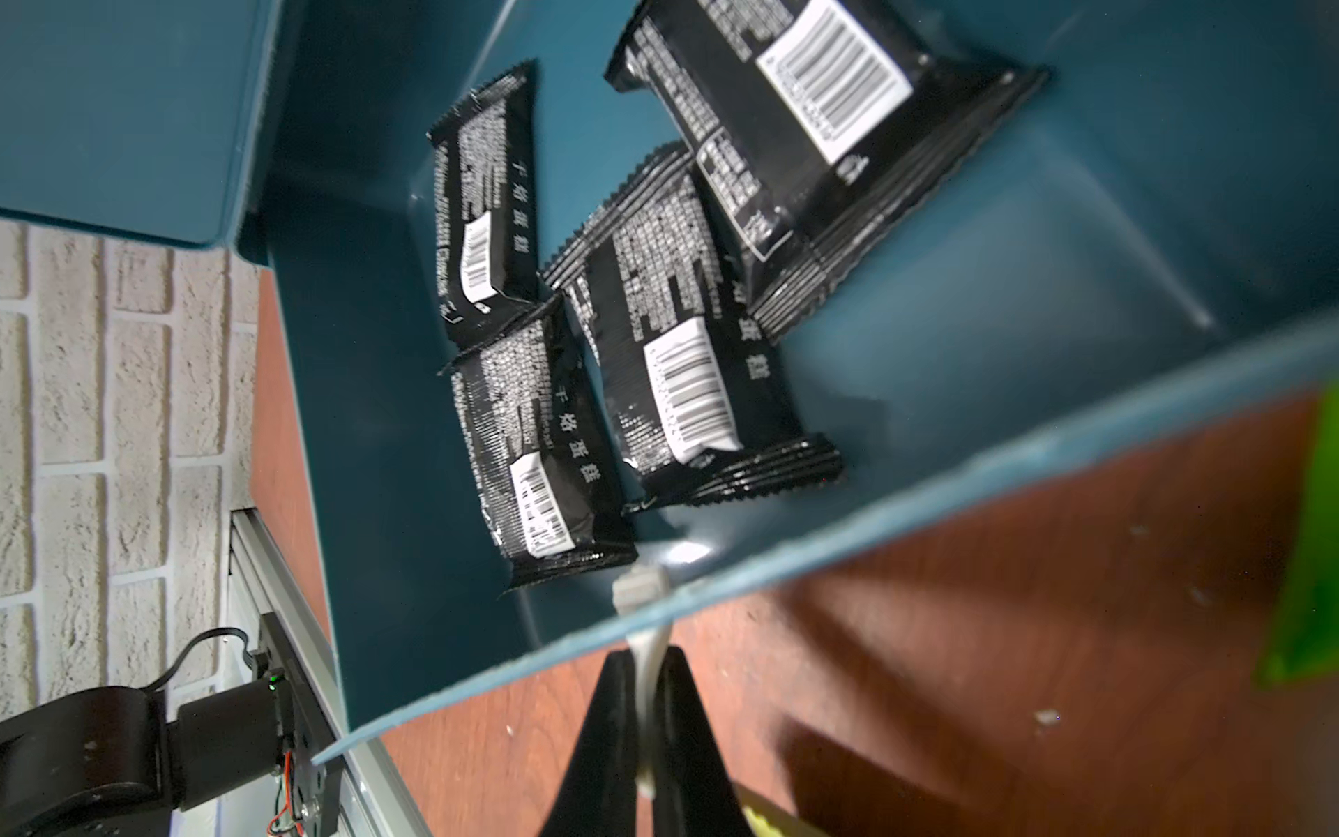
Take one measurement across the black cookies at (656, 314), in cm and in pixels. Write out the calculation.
Physical span ≈ 7.2 cm
Edge pixels: (602, 205), (745, 496)
Apparent span = √((745 − 602)² + (496 − 205)²) = 324 px
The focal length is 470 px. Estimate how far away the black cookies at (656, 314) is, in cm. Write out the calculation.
Distance = focal length × physical span ÷ apparent span = 470 × 7.2 ÷ 324 = 10.4 cm
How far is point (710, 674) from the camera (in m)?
0.117
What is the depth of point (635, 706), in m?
0.077
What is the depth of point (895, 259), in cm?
8.4
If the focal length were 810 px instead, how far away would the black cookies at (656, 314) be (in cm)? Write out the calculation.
Distance = focal length × physical span ÷ apparent span = 810 × 7.2 ÷ 324 = 18.0 cm
